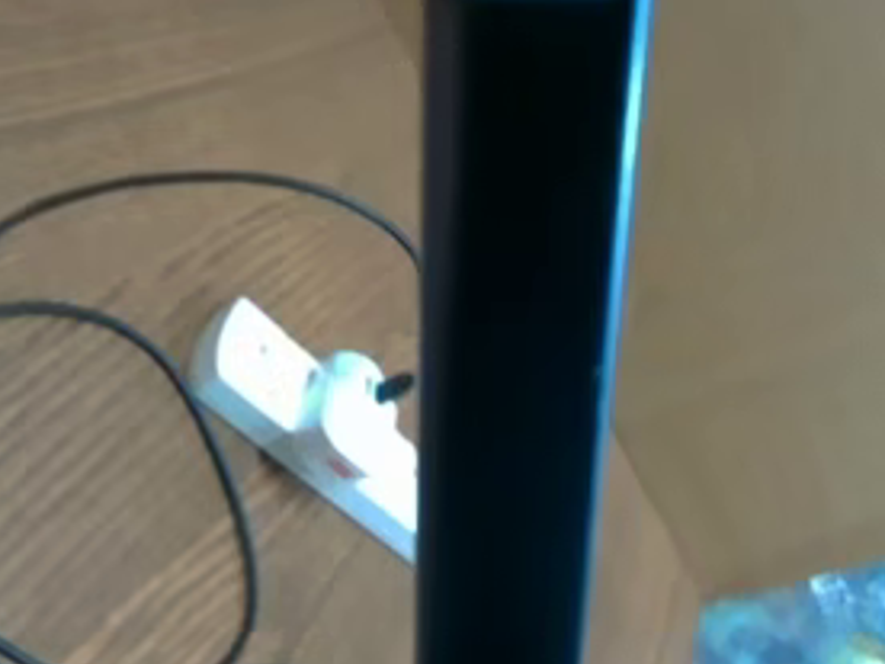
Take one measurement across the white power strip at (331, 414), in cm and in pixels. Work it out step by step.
Real size ≈ 7.2 cm
Edge pixels: (289, 470), (371, 363)
Apparent size = √((371 − 289)² + (470 − 363)²) = 135 px
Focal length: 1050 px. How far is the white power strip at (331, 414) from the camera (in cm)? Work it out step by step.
Distance from the camera = focal length × real size / apparent size = 1050 × 7.2 / 135 = 56.0 cm
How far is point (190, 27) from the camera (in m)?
0.650
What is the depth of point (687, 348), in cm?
97.5
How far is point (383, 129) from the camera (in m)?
0.820
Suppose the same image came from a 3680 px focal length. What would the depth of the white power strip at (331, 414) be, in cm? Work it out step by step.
Distance from the camera = focal length × real size / apparent size = 3680 × 7.2 / 135 = 196.3 cm
